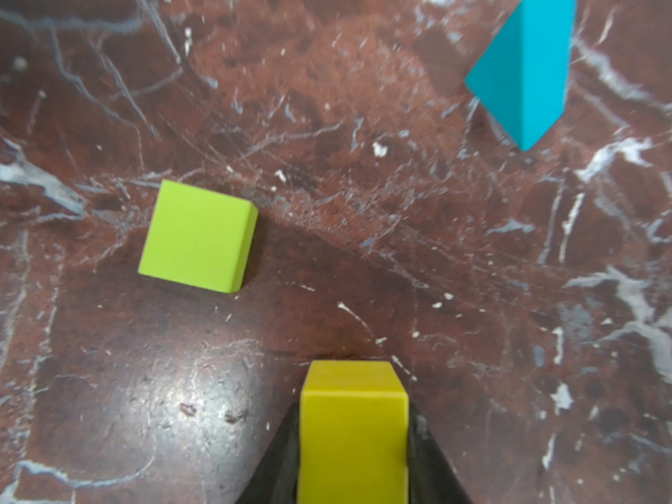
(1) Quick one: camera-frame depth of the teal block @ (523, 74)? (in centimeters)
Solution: 10.1
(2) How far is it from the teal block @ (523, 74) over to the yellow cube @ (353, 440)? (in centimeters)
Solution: 12.9
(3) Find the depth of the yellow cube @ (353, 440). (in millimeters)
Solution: 79
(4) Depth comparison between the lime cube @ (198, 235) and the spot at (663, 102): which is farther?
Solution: spot at (663, 102)
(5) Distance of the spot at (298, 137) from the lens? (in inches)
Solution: 4.6
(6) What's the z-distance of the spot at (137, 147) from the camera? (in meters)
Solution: 0.114
